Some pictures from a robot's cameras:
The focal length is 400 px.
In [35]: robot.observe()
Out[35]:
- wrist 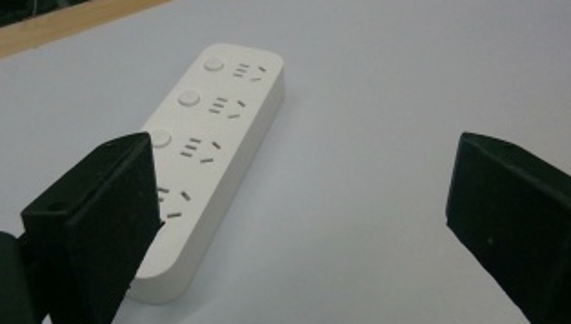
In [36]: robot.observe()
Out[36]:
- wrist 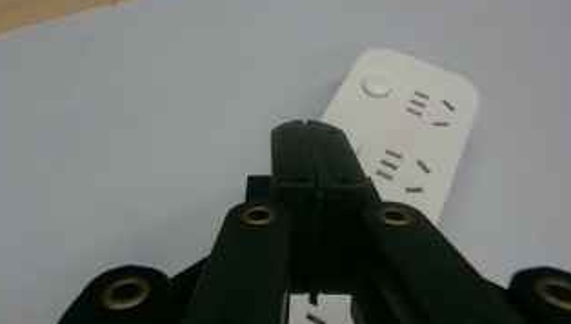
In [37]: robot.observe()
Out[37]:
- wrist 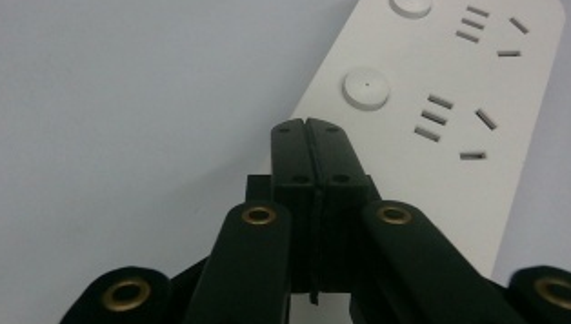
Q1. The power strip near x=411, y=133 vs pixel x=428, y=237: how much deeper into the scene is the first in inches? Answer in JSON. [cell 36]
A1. {"estimate_in": 4.7}

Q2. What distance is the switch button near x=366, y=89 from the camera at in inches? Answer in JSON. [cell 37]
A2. {"estimate_in": 4.8}

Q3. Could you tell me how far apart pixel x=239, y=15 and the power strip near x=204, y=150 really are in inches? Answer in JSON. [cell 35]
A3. {"estimate_in": 9.1}

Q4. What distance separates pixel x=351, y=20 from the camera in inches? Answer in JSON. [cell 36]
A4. {"estimate_in": 11.4}

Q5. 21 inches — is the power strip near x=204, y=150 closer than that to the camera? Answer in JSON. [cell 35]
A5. {"estimate": true}

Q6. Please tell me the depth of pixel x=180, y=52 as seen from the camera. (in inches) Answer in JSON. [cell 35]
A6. {"estimate_in": 14.7}

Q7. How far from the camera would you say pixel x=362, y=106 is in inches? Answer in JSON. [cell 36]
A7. {"estimate_in": 7.9}

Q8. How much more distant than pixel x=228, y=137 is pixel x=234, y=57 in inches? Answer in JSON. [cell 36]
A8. {"estimate_in": 1.4}

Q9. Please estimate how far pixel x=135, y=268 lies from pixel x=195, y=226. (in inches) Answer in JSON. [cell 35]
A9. {"estimate_in": 4.8}

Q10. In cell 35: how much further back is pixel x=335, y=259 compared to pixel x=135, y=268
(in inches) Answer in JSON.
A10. {"estimate_in": 5.6}

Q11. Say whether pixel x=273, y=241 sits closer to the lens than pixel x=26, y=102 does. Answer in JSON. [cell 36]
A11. {"estimate": true}

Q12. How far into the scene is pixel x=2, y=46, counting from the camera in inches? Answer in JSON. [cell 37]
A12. {"estimate_in": 6.7}

